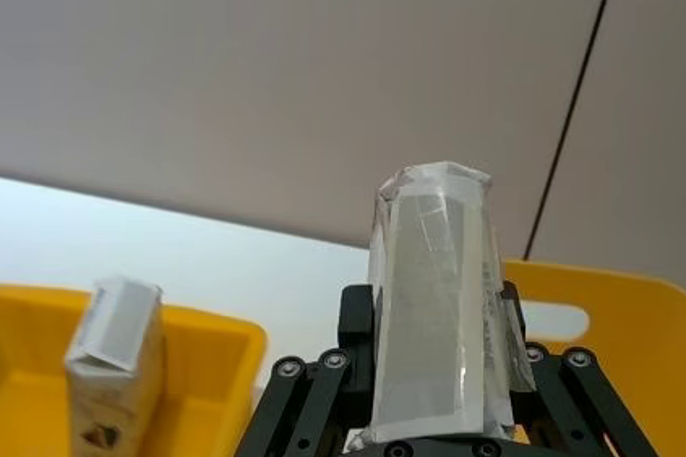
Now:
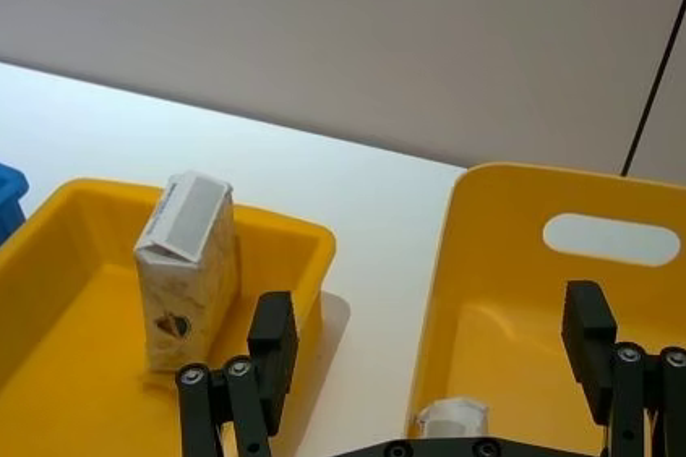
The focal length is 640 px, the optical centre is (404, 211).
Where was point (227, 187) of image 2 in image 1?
[157, 289]
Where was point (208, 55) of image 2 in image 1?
[120, 149]
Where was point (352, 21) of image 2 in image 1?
[270, 117]
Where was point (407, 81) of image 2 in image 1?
[324, 172]
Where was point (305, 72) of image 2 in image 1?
[222, 164]
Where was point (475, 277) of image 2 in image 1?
hidden
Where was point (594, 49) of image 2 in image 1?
[498, 141]
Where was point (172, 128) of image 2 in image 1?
[82, 223]
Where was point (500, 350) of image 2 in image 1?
hidden
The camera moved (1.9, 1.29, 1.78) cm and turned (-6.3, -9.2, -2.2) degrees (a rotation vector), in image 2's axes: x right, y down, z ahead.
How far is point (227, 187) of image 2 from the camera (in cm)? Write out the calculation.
In image 1: (157, 289)
Lens distortion: small
With the camera's turn undone = (157, 289) rotated by (6.3, 9.2, 2.2) degrees = (269, 209)
Shift in x = 269 - 227 = 42 px
Pixels from centre = 269 - 404 = -135 px
Depth = (focal length * move right - pixels from centre * move ahead) / shift = (640 * 1.9 - (-135) * 1.78) / 42 = (1216 - (-240.3)) / 42 = 1456.3 / 42 = 34.7 cm
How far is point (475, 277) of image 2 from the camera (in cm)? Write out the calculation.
In image 1: hidden, so can't triangulate
Estimated depth: about 42.0 cm
